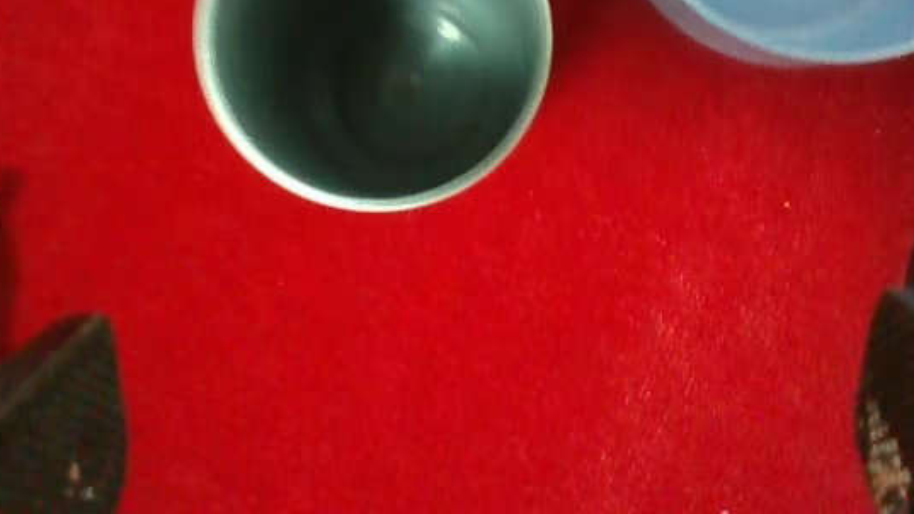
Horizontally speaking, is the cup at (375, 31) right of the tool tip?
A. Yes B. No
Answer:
B. No
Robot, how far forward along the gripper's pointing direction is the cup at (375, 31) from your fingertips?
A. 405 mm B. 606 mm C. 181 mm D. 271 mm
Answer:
C. 181 mm
